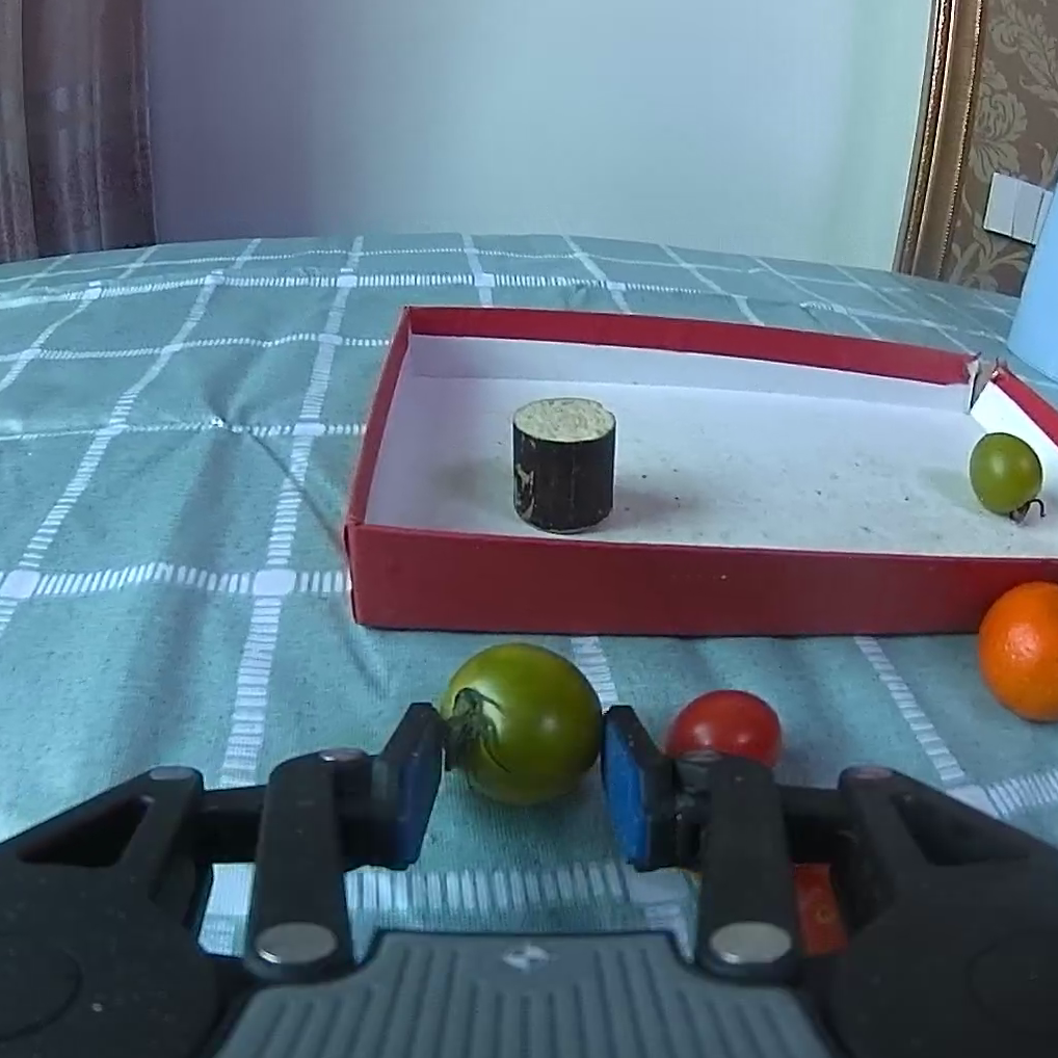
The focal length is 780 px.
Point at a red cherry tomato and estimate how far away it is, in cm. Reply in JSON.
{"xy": [724, 725], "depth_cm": 16.9}
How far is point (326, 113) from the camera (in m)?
1.07
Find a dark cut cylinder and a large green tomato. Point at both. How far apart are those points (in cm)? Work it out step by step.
Dark cut cylinder: at (563, 464), depth ~ 24.7 cm
Large green tomato: at (527, 718), depth ~ 14.7 cm
Difference across the image ~ 5.9 cm
Depth difference = 24.7 - 14.7 = 10.0 cm
Total distance = sqrt(difference across the image**2 + depth difference**2) = sqrt(5.9**2 + 10.0**2) = 11.6 cm
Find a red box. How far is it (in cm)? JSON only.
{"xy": [652, 593], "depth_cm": 21.4}
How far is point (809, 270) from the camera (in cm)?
66.5
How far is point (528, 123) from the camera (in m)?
1.06
